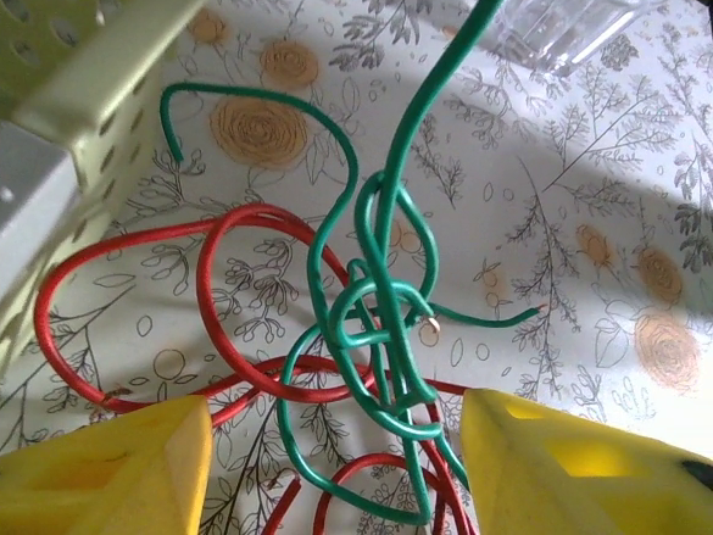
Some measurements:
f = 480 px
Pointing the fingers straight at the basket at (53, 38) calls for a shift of 81 millimetres left and 66 millimetres up.
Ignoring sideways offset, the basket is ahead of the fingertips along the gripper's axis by 78 millimetres.
